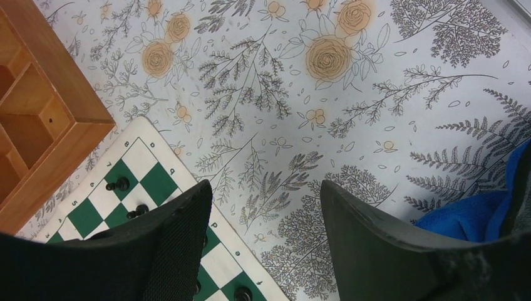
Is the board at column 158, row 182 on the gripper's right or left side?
left
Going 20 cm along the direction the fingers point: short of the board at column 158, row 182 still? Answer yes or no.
no
